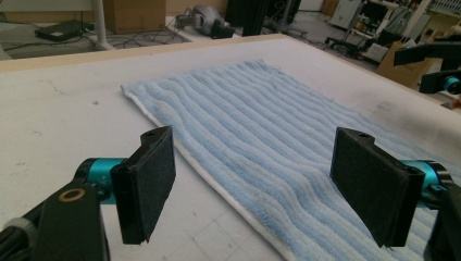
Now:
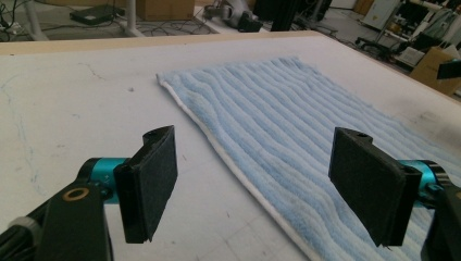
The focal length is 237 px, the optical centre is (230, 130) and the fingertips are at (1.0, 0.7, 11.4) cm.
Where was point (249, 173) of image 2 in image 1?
[214, 172]
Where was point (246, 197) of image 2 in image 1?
[211, 195]
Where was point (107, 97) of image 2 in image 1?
[70, 112]
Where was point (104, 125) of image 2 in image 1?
[68, 140]
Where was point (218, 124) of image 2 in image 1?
[183, 129]
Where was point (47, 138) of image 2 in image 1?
[5, 158]
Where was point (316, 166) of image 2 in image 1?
[279, 160]
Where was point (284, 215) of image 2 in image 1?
[248, 208]
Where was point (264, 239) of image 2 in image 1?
[230, 233]
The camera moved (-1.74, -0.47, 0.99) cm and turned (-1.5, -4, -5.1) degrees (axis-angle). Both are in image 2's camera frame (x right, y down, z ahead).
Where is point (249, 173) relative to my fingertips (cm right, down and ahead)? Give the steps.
In image 1: (214, 172)
Lens distortion: small
Corrected for the turn = (214, 172) rotated by (1.5, 4, 5.1) degrees = (227, 165)
Shift in x = 227 - 249 = -22 px
Pixels from centre = 227 - 230 = -3 px
Depth = (focal length * move right - pixels from centre * move ahead) / shift = (237 * (-1.74) - (-3) * 0.99) / (-22) = (-412.38 - (-2.97)) / (-22) = -409.41 / (-22) = 18.6 cm
Right of the camera = (x - centre x) * depth / focal length = (249 - 230) * 18.6 / 237 = 1.5 cm
Down from the camera = (y - centre y) * depth / focal length = (173 - 130) * 18.6 / 237 = 3.4 cm
From the fingertips = (right, down, depth) - fingertips = (1.5, 3.4, 18.6) - (1.0, 0.7, 11.4) = (0.5, 2.7, 7.2) cm
Between the fingers? no
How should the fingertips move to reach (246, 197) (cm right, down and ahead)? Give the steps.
In image 1: (211, 195)
Lens distortion: small
Corrected for the turn = (211, 195) rotated by (1.5, 4, 5.1) degrees = (222, 187)
Shift in x = 222 - 246 = -24 px
Pixels from centre = 222 - 230 = -8 px
Depth = (focal length * move right - pixels from centre * move ahead) / shift = (237 * (-1.74) - (-8) * 0.99) / (-24) = (-412.38 - (-7.92)) / (-24) = -404.46 / (-24) = 16.9 cm
Right of the camera = (x - centre x) * depth / focal length = (246 - 230) * 16.9 / 237 = 1.1 cm
Down from the camera = (y - centre y) * depth / focal length = (197 - 130) * 16.9 / 237 = 4.8 cm
From the fingertips = (right, down, depth) - fingertips = (1.1, 4.8, 16.9) - (1.0, 0.7, 11.4) = (0.1, 4.1, 5.5) cm
Between the fingers? no
